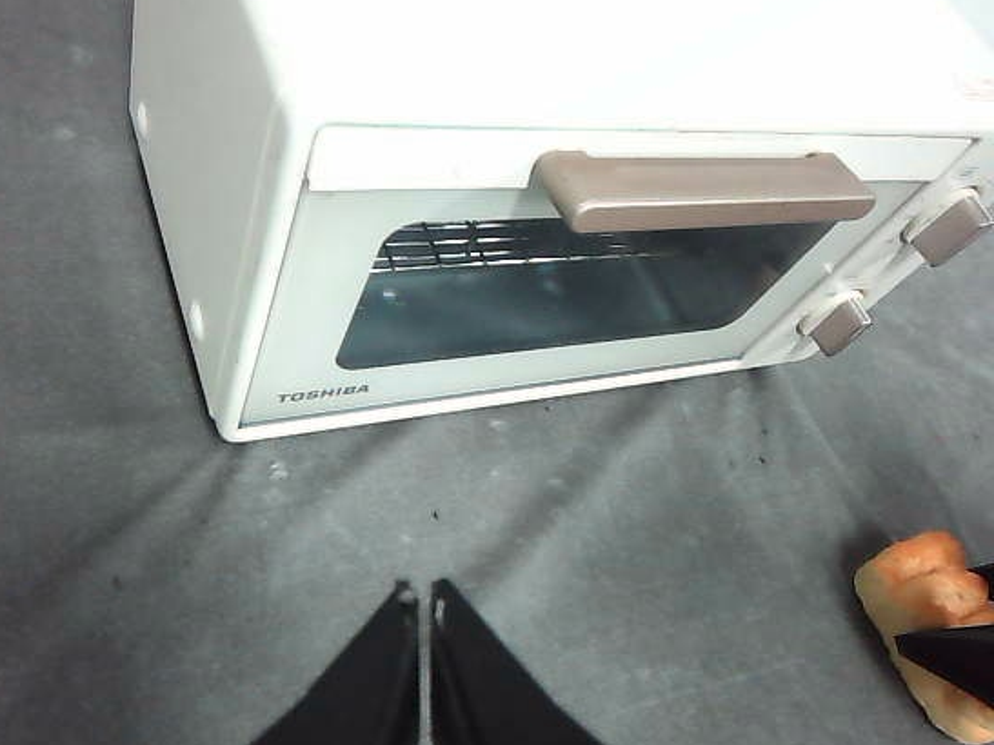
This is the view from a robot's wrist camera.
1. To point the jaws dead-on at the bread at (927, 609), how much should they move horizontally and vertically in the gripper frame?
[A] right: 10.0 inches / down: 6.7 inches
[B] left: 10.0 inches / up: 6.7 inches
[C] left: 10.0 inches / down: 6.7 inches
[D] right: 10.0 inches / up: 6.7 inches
[A] right: 10.0 inches / down: 6.7 inches
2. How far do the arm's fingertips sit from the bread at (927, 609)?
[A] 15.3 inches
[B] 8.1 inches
[A] 15.3 inches
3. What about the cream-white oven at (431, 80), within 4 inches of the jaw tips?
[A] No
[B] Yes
[A] No
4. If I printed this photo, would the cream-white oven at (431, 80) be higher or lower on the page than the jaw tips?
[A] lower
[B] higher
[B] higher
